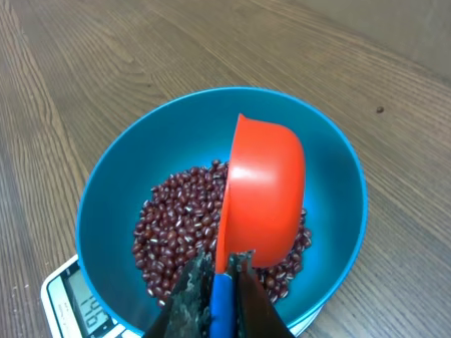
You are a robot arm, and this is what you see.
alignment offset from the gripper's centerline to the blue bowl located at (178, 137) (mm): 40 to the left / 22 down
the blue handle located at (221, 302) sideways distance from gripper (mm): 1 to the left
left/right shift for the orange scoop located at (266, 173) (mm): 13 to the right
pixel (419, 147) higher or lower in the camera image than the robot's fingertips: higher
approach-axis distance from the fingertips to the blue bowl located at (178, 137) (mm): 167
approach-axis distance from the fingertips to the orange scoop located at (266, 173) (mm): 31
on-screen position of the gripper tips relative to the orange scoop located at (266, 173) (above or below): below
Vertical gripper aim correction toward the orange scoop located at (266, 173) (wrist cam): up
